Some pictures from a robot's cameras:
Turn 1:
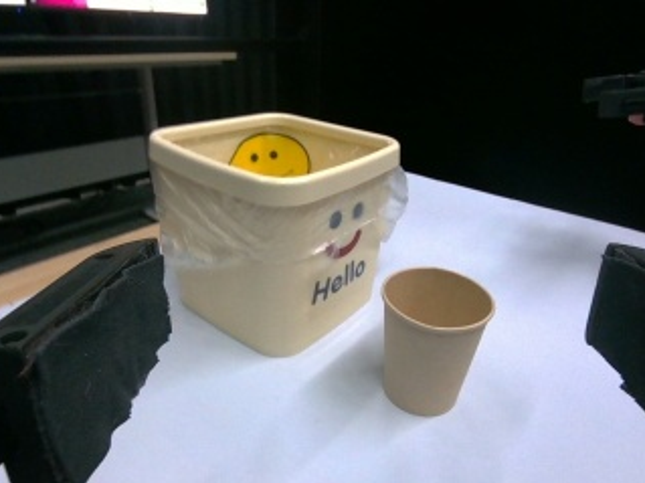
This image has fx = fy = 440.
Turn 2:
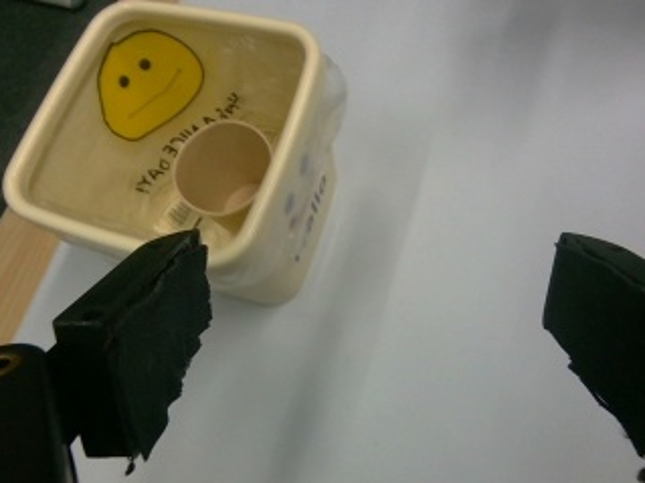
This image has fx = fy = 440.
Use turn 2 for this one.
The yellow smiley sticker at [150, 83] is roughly 7.5cm across.
